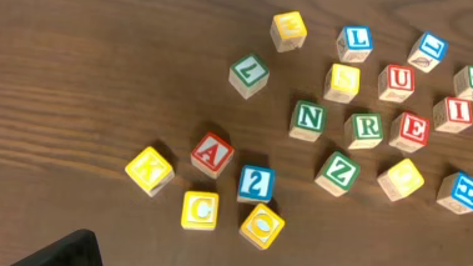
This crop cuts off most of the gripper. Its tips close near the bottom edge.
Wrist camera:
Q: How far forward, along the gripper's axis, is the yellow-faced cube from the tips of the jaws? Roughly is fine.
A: Approx. 26 centimetres
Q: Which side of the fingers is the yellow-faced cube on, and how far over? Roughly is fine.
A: 11 centimetres to the right
